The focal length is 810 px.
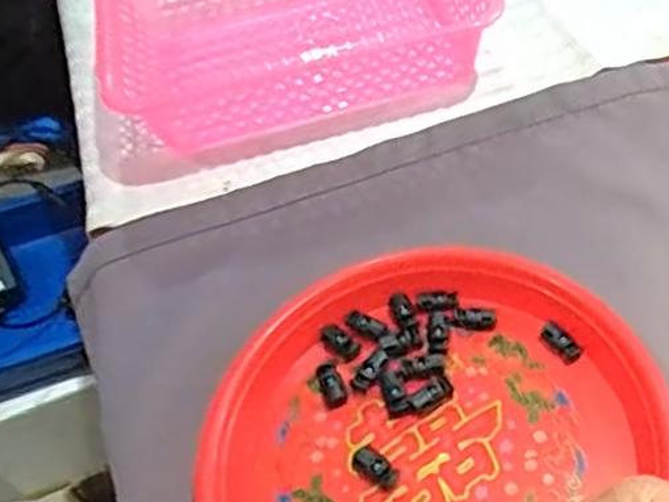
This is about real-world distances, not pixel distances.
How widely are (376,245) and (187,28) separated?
0.34 metres

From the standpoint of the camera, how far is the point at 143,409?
621 millimetres

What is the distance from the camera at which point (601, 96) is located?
2.028 feet

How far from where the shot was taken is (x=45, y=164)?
1.08 m

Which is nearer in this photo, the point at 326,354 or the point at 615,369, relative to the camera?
the point at 615,369

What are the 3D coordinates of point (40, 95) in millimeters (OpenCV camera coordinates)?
(-384, -207, 1107)

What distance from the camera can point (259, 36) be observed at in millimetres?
745

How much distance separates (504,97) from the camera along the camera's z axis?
2.109ft

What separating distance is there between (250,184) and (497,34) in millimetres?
257

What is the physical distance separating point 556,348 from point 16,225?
78.7 centimetres

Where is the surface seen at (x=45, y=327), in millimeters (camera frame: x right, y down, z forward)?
(-318, 84, 949)

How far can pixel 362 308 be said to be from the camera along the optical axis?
532 millimetres

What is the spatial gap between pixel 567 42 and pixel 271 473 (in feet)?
1.42

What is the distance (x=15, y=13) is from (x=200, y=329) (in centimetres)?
60.9

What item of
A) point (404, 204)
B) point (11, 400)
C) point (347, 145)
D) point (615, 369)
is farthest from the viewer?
point (11, 400)

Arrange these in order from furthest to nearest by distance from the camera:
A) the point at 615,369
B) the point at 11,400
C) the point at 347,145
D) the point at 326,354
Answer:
the point at 11,400 > the point at 347,145 > the point at 326,354 > the point at 615,369

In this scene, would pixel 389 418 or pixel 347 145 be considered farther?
pixel 347 145

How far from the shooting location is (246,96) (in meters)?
0.61

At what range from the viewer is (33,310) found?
100.7cm

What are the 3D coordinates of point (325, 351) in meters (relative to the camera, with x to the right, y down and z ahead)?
(-0.005, 0.064, 0.526)

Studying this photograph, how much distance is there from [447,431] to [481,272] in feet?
0.34

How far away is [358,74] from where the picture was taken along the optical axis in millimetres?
615

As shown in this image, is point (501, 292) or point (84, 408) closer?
point (501, 292)
